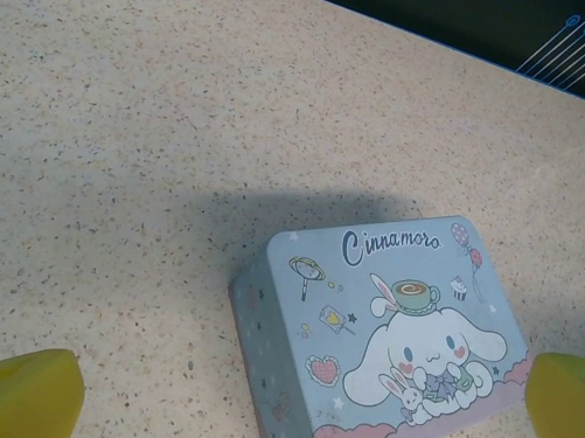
Tell me the sideways distance I'd have to cover to line up with the box near [390, 338]. Round it. Answer in a sentence. In the left-right direction, the box near [390, 338] is displaced from the claw by 5 cm right.
how far ahead of the gripper tips is the box near [390, 338] along its axis
Round it. Answer in a sentence. Only counting the approach direction, the box near [390, 338] is forward of the fingertip plane by 13 cm.
